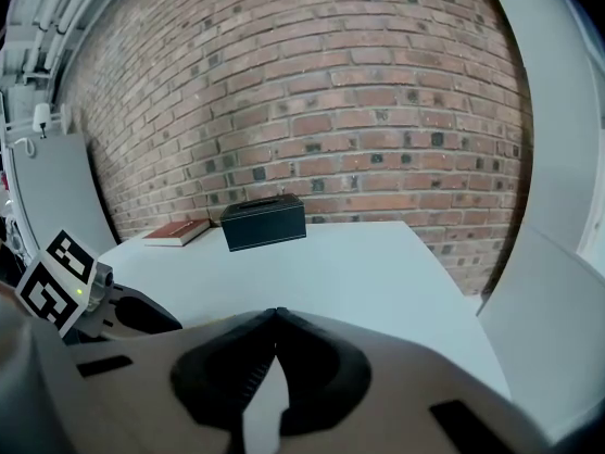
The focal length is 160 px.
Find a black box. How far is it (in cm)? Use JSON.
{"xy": [273, 219], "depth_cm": 38.3}
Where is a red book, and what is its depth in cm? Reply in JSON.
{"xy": [176, 234], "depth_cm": 51.4}
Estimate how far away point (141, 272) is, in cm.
37.6
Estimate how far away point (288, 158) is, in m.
0.45
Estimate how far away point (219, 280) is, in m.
0.31
